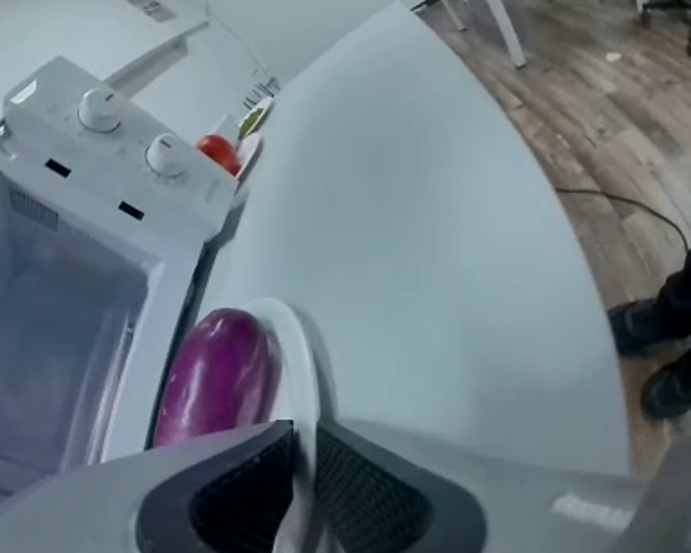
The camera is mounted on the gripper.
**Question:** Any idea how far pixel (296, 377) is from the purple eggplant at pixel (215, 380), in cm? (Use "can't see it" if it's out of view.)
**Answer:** approx 4.0 cm

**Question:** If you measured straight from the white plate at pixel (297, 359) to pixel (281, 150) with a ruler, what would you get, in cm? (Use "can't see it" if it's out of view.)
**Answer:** approx 27.1 cm

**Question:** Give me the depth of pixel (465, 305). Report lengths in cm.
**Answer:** 9.8 cm or so.

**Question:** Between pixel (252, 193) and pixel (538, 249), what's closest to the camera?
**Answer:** Pixel (538, 249) is nearer the lens.

